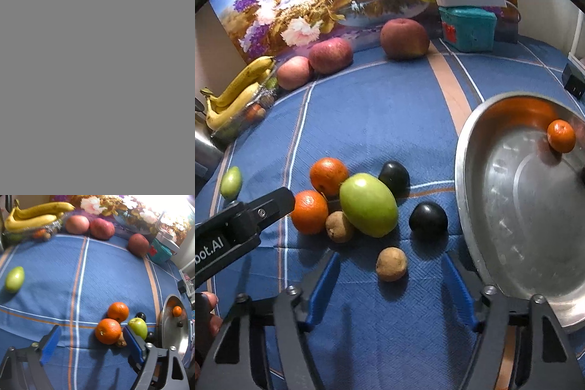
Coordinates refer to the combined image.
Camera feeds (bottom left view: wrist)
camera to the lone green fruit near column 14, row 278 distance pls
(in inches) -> 4.2in
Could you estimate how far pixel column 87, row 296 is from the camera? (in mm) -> 165mm
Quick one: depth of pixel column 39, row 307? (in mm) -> 130mm
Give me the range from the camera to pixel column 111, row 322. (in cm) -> 12.6cm
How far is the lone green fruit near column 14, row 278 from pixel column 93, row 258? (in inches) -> 6.8in
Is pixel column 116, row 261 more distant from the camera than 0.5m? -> no
